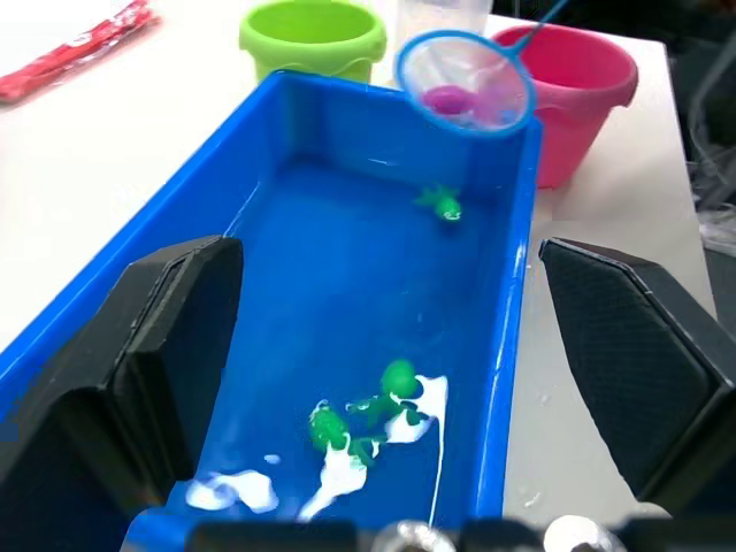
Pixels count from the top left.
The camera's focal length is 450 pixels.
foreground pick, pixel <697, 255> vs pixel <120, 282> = pixel <120, 282>
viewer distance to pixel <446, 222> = 12.4 in
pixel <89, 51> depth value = 19.2 in
